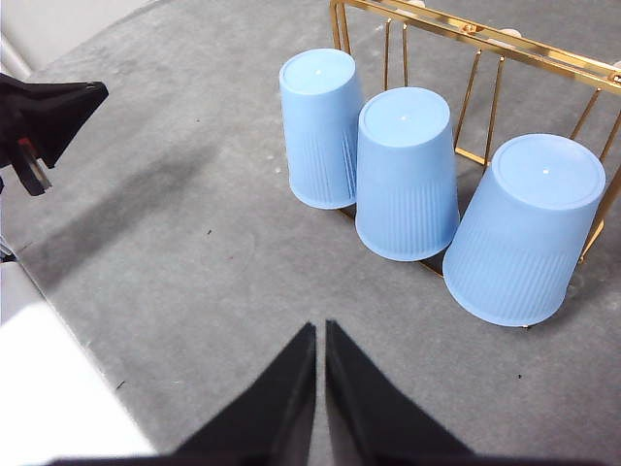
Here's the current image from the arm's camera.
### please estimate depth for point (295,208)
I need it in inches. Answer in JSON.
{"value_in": 17}

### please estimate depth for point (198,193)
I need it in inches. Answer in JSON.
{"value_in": 19}

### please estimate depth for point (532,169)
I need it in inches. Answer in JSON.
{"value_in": 8}

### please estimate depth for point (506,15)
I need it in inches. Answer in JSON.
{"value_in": 22}

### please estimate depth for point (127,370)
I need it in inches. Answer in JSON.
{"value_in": 15}

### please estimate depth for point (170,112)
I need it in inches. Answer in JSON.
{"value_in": 22}

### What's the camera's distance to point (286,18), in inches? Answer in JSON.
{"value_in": 25}

